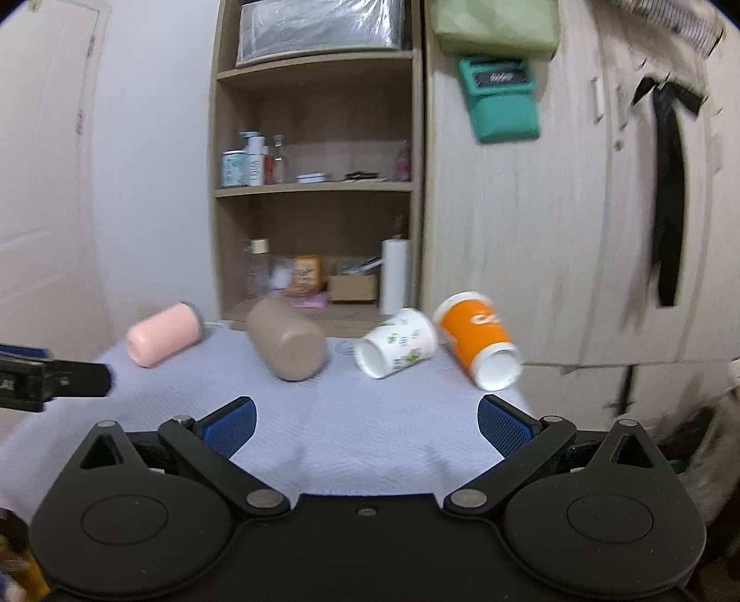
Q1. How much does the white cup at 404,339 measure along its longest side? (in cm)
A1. Approx. 10.0 cm.

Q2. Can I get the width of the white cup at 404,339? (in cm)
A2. Approx. 5.9 cm.

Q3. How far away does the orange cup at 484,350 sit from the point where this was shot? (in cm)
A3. Approx. 36.3 cm.

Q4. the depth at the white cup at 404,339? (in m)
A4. Approx. 0.395 m.

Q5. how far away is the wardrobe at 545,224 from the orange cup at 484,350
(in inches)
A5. Approx. 14.9 in.

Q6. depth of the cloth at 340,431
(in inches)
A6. Approx. 12.2 in.

